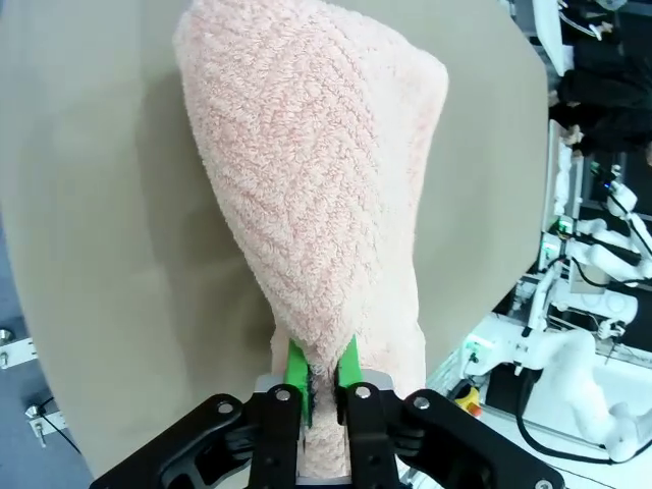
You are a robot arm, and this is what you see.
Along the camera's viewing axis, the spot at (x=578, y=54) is 1.38 metres out.
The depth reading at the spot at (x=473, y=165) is 0.47 metres.
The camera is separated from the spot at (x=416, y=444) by 0.10 metres.
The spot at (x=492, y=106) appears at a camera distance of 0.51 metres.
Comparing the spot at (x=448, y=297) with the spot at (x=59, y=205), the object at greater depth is the spot at (x=448, y=297).
